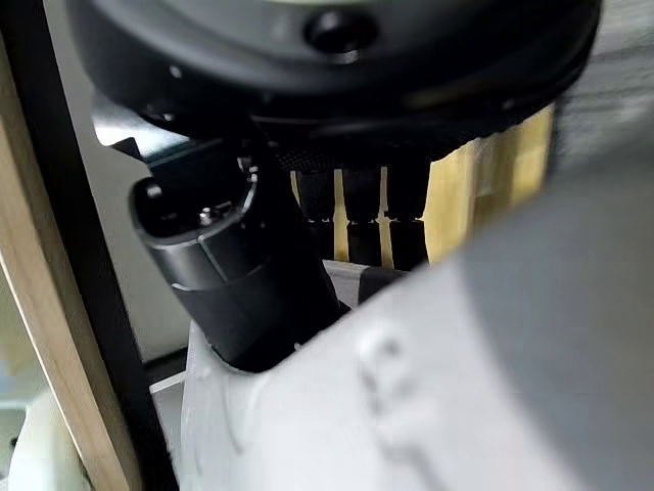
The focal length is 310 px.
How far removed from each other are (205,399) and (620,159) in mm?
119

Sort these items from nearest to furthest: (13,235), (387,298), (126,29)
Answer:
(126,29) → (387,298) → (13,235)

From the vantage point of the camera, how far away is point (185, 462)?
8.8cm

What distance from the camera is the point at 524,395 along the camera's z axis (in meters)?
0.05

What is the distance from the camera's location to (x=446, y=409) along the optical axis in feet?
0.16

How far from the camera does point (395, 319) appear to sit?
0.06 m

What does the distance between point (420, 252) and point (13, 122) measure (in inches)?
7.68

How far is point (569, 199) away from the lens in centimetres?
6.4

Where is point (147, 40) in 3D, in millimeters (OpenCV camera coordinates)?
(-23, -27, 40)

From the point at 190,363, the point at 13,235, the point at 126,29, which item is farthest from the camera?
the point at 13,235

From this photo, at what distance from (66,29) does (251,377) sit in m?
0.18

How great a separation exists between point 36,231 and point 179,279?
0.414 feet

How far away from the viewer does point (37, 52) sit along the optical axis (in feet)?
0.43

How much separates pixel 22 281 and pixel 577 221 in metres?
0.20

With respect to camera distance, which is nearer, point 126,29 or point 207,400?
point 126,29

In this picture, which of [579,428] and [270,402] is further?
[270,402]

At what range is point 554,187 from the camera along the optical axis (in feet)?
0.23

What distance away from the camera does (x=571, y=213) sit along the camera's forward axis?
0.06 meters

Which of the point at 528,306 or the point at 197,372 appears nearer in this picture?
the point at 528,306

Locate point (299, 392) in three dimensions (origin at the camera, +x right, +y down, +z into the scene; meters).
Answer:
(-0.005, 0.029, 0.063)

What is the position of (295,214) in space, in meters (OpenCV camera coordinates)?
(-0.007, -0.009, 0.069)

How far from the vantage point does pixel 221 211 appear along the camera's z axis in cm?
6.0

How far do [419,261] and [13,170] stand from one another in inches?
7.38
